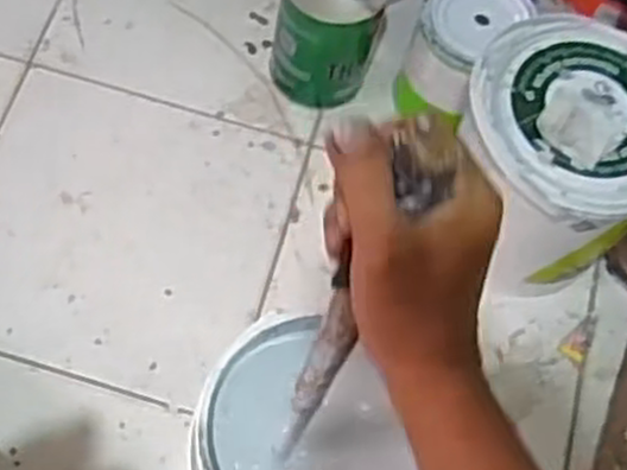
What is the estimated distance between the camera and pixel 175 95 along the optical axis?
96.6cm

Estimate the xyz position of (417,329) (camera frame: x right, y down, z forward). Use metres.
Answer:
(0.043, 0.040, 0.395)

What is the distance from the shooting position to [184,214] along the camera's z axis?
901 mm

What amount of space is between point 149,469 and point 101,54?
44.7 centimetres

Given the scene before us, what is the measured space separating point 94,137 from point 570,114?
1.504ft

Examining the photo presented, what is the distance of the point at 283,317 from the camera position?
687 millimetres

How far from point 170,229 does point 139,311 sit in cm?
8.8

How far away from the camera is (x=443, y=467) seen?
15.39 inches

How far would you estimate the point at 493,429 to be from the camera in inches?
15.72

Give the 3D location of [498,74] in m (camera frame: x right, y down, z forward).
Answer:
(0.148, -0.130, 0.772)

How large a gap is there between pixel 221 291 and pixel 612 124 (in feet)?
1.212

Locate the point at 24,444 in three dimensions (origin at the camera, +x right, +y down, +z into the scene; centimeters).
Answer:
(-25.4, 18.4, 79.0)

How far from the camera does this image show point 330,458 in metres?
0.675

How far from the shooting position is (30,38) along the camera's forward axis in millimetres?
971

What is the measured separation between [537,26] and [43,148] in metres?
0.482

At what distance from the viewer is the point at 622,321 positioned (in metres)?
0.917

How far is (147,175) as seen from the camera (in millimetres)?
918

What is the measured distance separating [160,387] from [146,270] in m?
0.117
